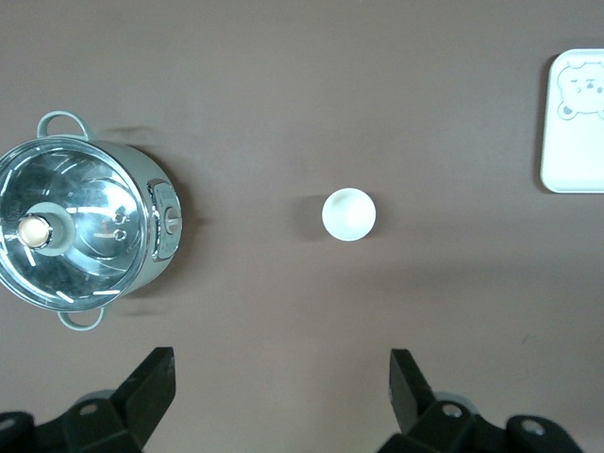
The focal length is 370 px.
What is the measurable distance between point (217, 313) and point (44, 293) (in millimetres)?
258

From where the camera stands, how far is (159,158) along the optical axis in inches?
24.20

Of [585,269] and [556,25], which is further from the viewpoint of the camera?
[585,269]

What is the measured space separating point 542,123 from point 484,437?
0.629 m

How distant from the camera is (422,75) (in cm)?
58.2

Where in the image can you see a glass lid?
(80, 227)

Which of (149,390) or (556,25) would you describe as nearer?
(149,390)

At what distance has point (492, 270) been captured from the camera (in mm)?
616

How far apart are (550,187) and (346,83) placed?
1.210 feet

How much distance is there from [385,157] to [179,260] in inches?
15.44

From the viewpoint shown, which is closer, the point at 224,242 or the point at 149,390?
the point at 149,390

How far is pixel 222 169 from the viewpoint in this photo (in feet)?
2.012

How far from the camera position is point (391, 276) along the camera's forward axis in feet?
2.048

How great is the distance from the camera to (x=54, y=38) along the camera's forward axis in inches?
23.53

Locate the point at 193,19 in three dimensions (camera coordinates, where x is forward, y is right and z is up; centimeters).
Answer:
(58.5, -17.9, 34.1)

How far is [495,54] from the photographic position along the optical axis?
574 millimetres

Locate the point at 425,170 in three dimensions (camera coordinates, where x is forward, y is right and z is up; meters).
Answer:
(0.600, 0.197, 0.099)

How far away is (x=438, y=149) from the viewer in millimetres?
595
